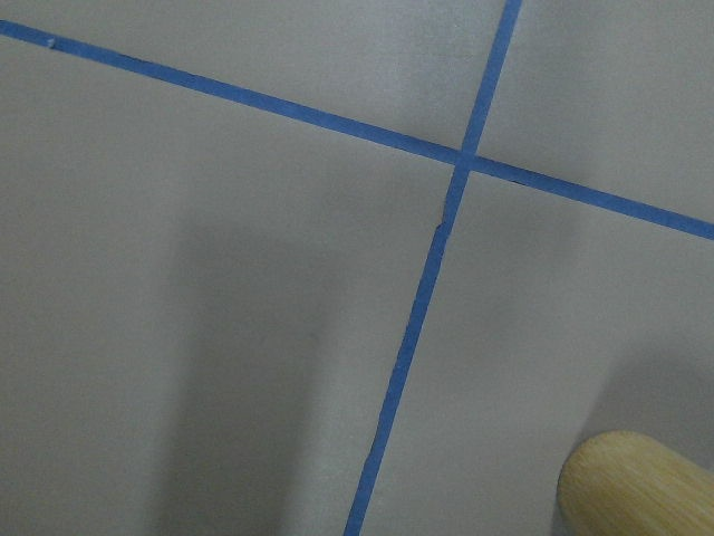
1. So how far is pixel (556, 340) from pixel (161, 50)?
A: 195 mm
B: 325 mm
B
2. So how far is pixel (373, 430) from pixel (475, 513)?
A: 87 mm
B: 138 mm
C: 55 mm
A
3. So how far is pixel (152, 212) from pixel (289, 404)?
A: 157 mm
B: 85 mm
A
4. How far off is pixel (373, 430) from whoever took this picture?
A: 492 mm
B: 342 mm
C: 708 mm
B
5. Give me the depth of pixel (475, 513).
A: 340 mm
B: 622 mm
A
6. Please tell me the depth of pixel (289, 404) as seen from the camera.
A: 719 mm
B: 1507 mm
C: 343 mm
C
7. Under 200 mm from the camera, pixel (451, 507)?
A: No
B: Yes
A
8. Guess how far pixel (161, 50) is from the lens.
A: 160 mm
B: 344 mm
B
